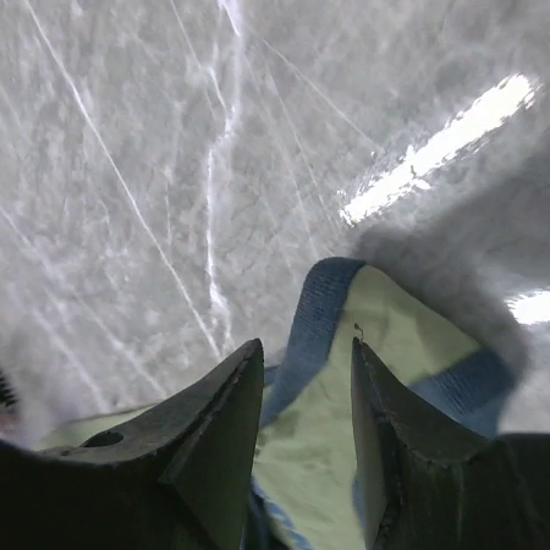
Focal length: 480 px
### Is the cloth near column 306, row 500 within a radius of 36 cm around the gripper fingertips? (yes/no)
yes

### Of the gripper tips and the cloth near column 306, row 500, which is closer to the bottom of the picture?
the cloth near column 306, row 500

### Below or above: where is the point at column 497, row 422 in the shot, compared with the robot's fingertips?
below

